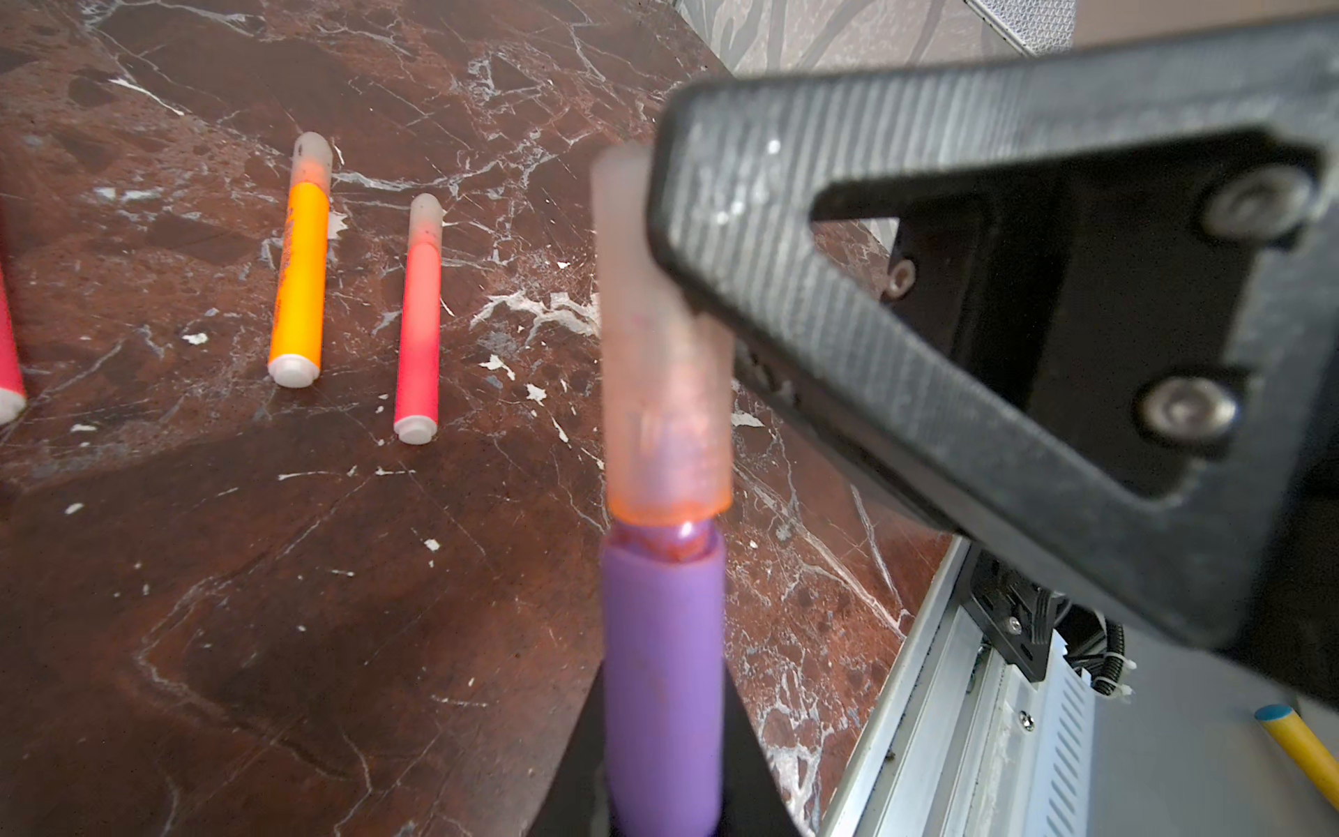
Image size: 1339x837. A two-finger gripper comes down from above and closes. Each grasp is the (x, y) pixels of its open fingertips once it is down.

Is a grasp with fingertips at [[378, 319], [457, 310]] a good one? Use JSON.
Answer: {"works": true}

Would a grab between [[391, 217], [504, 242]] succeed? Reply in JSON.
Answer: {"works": false, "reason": "off_balance"}

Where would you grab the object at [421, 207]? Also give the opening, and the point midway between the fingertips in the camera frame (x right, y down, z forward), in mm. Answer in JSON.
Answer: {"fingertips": [[375, 307], [462, 321]], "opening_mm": 36, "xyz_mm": [-117, -45, 224]}

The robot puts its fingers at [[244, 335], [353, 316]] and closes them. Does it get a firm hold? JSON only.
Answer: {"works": true}

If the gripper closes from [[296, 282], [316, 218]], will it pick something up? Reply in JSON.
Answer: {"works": false, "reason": "too_narrow"}

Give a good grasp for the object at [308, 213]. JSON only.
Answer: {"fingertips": [[253, 248], [356, 263]]}

